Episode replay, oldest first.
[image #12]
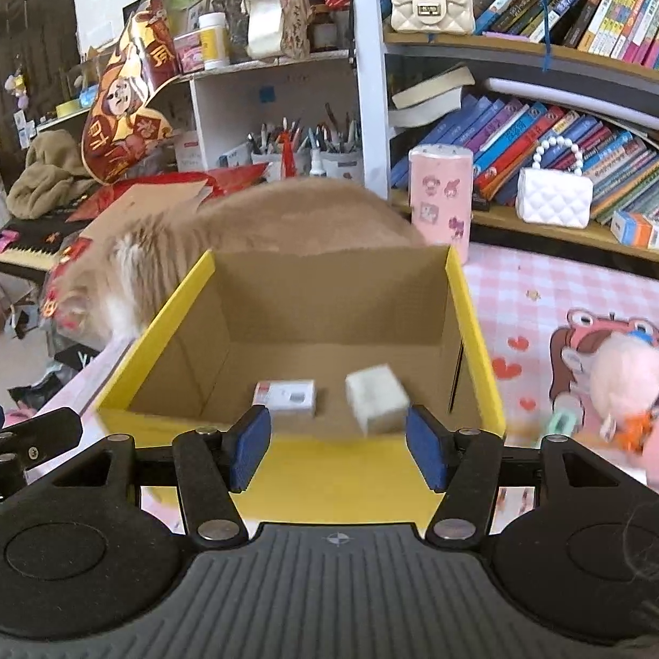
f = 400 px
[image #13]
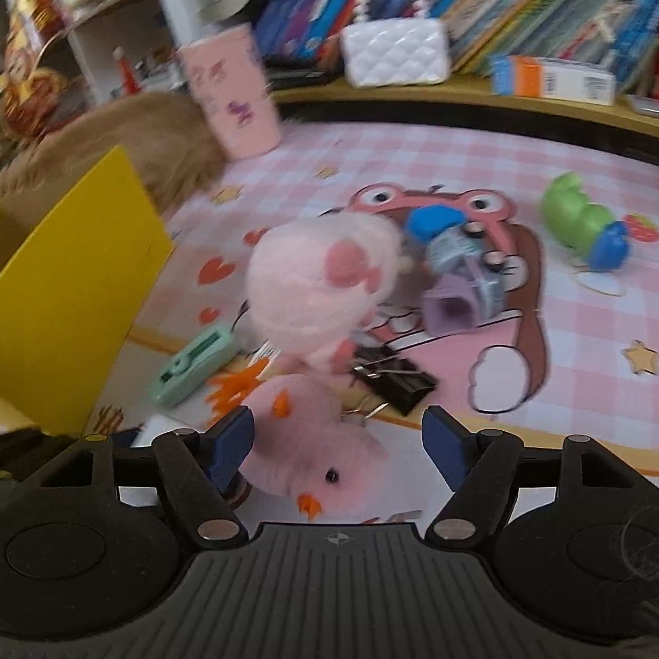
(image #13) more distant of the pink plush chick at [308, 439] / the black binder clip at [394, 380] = the black binder clip
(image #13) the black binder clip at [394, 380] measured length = 5 centimeters
